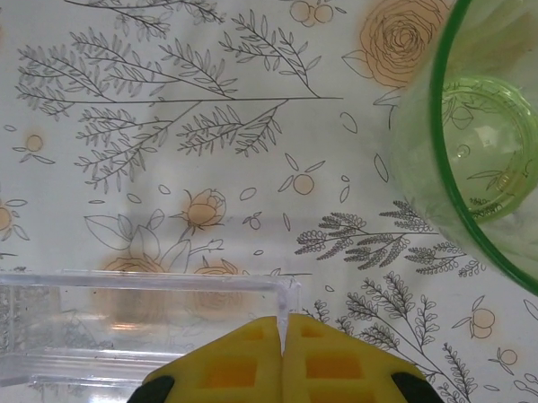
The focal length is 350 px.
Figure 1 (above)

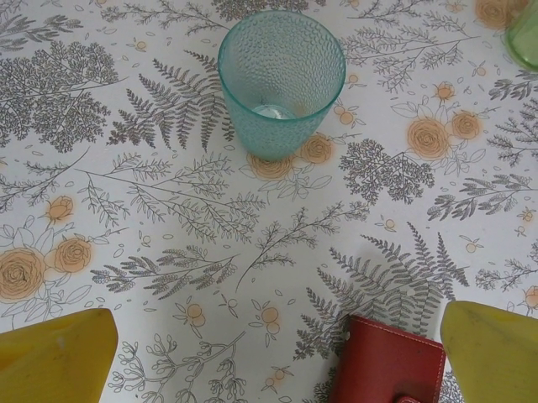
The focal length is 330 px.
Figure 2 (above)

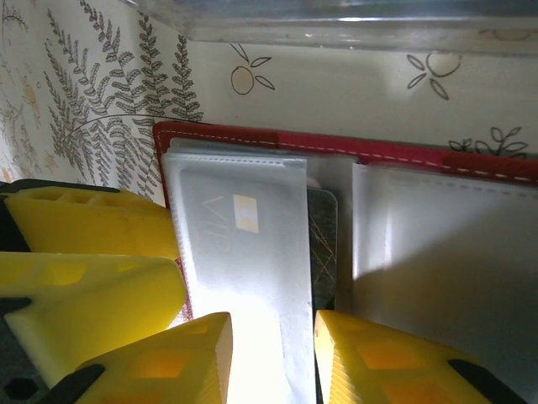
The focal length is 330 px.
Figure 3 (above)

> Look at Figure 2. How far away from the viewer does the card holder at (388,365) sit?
0.232 m
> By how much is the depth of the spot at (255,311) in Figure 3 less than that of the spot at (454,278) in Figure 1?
0.042 m
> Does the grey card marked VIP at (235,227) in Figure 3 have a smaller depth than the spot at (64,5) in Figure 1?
yes
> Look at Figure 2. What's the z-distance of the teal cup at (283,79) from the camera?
0.261 m
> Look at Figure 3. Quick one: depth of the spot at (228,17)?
0.088 m
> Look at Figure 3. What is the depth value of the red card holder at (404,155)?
0.071 m
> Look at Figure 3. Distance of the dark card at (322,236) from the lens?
0.085 m
